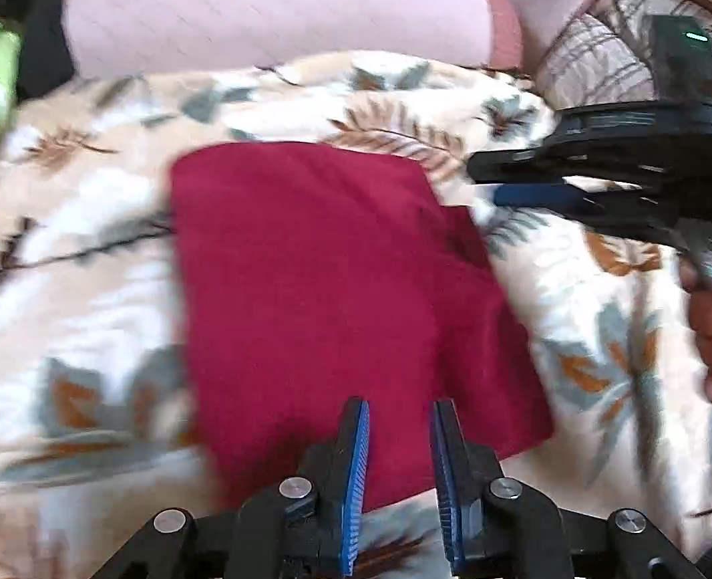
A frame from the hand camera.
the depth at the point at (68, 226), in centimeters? The depth is 29.4 cm.
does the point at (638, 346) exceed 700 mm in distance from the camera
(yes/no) no
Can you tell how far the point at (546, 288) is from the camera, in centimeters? Approximately 31.8 cm.
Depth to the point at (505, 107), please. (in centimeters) It's 52.3 cm away.
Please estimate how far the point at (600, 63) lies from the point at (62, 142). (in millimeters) ~768 mm
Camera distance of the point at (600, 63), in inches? Close to 19.7 in.
